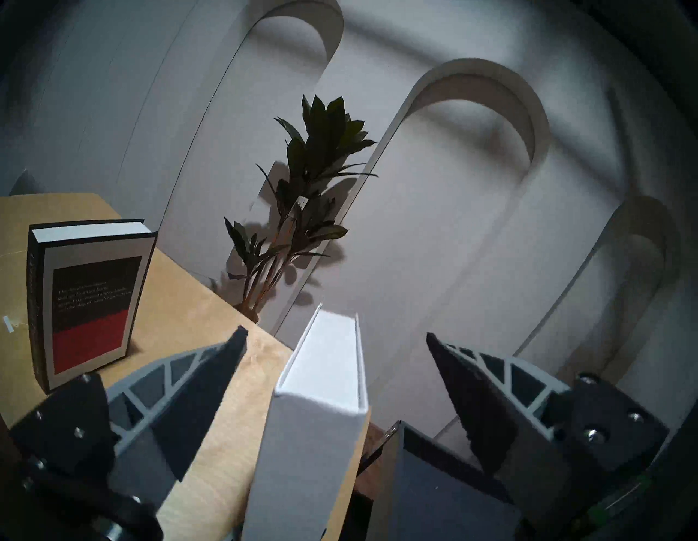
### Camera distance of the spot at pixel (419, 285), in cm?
165.9 cm.

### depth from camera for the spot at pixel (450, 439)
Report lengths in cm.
180.1 cm.

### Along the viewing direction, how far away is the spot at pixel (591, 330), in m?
1.455 m.

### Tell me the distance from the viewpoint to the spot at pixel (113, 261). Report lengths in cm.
31.6 cm.

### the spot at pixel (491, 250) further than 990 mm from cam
Yes.

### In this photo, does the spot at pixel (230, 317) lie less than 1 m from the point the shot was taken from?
Yes.

